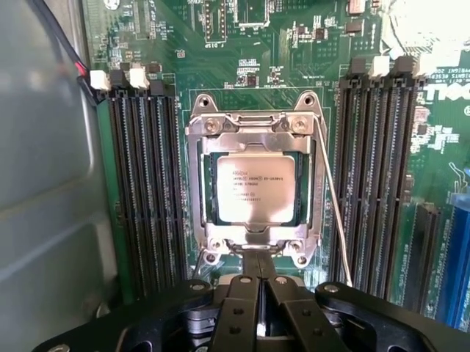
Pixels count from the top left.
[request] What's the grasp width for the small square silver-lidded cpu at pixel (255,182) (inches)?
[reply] Approx. 1.7 in
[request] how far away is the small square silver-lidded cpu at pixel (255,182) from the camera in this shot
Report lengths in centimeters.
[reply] Approx. 15.9 cm
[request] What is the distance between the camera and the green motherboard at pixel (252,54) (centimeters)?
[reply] Approx. 14.9 cm
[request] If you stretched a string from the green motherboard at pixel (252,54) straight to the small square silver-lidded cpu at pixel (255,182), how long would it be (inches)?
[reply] Approx. 2.7 in
